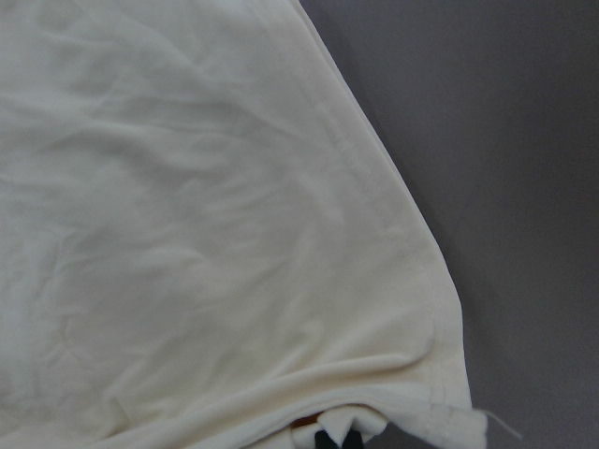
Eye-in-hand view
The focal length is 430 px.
In this picture, how far from the camera is pixel 261,64? No need to be exact.
Answer:
Along the camera's viewing axis, pixel 261,64 is 26 centimetres out.
I need to know if pixel 431,270 is closer than 40 centimetres to the camera. Yes or no?
Answer:
yes
Tell me the distance from the viewpoint to pixel 580,224. No need to be exact.
Answer:
From the lens, pixel 580,224 is about 23 centimetres away.
Estimate depth: pixel 162,223. No need to be exact.
Answer:
Relative to the camera, pixel 162,223 sits at a depth of 28 centimetres.
How far from the camera would you say pixel 296,288 is? No need to be exact.
Answer:
The camera sees pixel 296,288 at a depth of 26 centimetres.
In this picture, how far from the camera is pixel 511,123? No need to be exact.
Answer:
The distance from the camera to pixel 511,123 comes out to 24 centimetres.
Give the 3D distance separating pixel 261,64 and pixel 511,123. No need to be exact.
Answer:
As the crow flies, pixel 261,64 to pixel 511,123 is 15 centimetres.
Is pixel 548,311 less than 10 centimetres away from where the picture was taken? Yes or no?
Answer:
no
